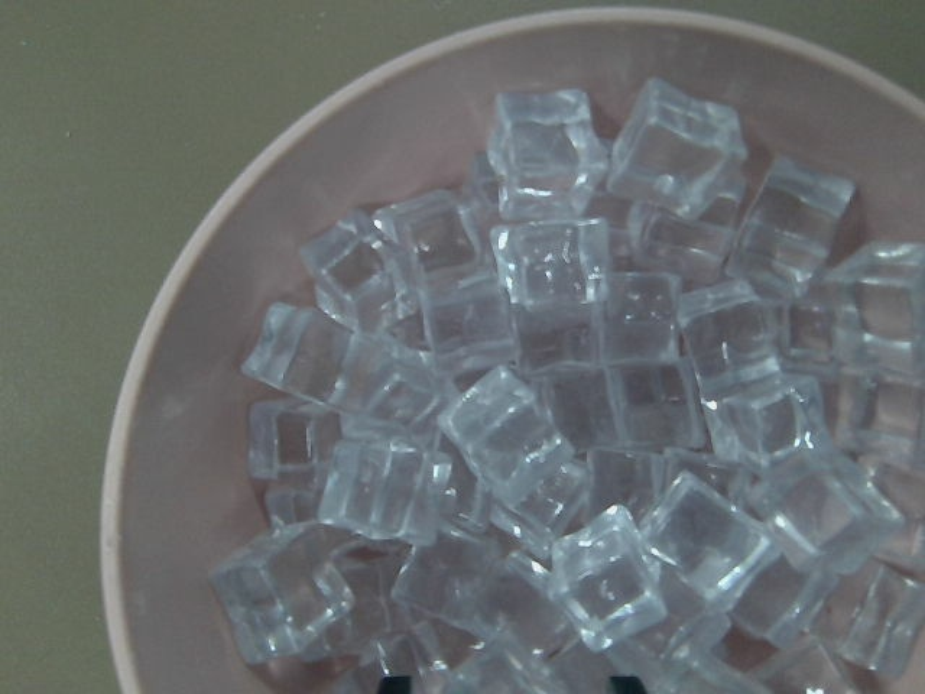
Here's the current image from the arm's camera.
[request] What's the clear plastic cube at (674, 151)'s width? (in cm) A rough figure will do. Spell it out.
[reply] three centimetres
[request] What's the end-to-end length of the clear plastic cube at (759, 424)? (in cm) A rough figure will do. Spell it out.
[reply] three centimetres
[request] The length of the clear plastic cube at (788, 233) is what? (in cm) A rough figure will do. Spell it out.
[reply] three centimetres
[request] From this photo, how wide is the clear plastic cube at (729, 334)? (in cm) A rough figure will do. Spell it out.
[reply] two centimetres
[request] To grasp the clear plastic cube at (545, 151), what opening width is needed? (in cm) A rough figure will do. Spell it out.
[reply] three centimetres
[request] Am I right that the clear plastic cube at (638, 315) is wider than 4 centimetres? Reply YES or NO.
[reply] NO
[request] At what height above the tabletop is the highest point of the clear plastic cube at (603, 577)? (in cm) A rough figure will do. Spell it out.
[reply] six centimetres
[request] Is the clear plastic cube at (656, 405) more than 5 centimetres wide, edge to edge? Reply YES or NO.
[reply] NO
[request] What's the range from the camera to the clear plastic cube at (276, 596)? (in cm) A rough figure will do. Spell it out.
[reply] fifteen centimetres
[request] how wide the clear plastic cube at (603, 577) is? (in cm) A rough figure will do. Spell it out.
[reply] two centimetres
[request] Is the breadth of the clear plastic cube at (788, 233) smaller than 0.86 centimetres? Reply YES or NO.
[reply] NO
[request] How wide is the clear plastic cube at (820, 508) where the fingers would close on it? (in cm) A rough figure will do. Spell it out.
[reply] three centimetres
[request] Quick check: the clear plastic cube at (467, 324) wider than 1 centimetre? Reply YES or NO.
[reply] YES
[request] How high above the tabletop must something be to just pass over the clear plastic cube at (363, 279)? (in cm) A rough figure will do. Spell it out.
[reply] seven centimetres
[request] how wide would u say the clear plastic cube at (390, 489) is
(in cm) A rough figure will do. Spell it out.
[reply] three centimetres
